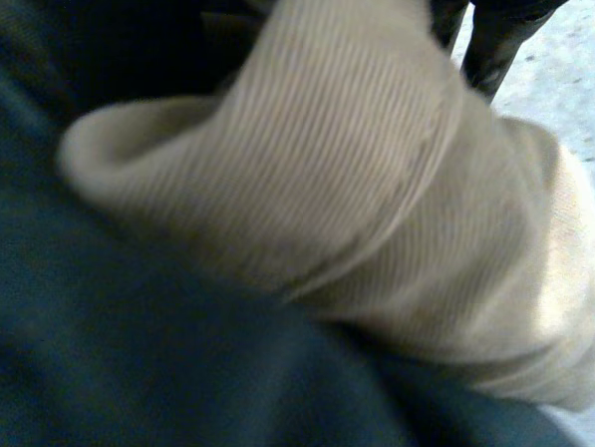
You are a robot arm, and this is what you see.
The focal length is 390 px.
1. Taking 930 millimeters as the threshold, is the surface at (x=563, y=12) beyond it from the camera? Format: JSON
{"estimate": false}
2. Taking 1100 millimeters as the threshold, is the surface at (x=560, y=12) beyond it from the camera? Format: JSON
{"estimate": false}
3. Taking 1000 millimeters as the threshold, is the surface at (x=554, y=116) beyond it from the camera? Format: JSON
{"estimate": false}
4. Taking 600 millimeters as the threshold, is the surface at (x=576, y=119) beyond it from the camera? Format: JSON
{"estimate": false}
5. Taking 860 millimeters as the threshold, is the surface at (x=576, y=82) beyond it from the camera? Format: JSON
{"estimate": false}
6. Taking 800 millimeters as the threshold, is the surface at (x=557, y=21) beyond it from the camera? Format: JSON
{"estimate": false}
